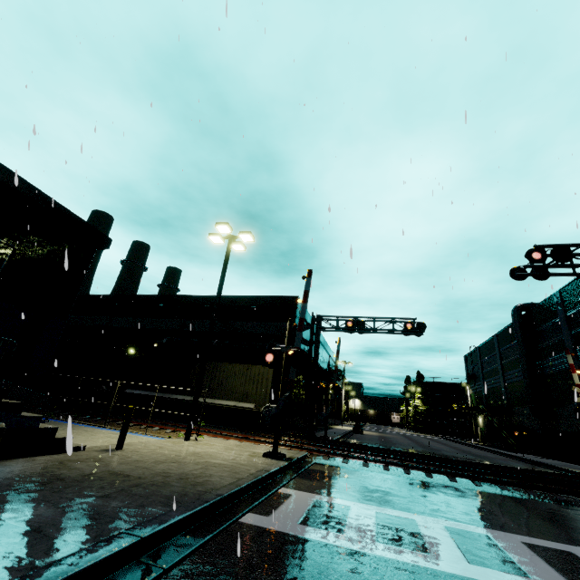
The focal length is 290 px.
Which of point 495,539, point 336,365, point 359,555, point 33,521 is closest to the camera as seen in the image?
point 33,521

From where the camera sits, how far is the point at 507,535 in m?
6.12

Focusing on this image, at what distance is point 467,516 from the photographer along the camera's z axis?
7.14 metres

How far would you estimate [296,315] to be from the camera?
25.2m

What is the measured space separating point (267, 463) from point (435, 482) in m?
6.35

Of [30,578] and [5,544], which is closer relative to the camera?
[30,578]

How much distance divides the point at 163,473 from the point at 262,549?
3.45m

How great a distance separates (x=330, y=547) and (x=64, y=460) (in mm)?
6195

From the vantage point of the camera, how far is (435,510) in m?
7.28

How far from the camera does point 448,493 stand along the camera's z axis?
30.8 feet

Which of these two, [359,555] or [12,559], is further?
[359,555]

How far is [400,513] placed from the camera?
672 centimetres

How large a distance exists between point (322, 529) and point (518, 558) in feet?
11.1

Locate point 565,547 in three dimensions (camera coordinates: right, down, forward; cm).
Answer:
(552, 516, 580)

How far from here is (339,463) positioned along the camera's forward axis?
11797 millimetres

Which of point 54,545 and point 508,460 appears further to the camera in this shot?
point 508,460

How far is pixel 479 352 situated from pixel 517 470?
38.0m

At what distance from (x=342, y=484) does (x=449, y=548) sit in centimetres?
421

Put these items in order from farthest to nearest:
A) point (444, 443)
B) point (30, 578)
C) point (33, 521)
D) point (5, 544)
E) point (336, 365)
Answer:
point (444, 443) > point (336, 365) > point (33, 521) > point (5, 544) > point (30, 578)

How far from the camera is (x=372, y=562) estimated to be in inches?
168

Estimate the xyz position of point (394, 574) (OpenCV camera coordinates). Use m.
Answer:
(1.45, 3.93, 4.01)

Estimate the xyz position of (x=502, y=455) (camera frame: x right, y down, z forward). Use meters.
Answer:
(21.02, 16.36, 28.69)

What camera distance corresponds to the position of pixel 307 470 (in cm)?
1027
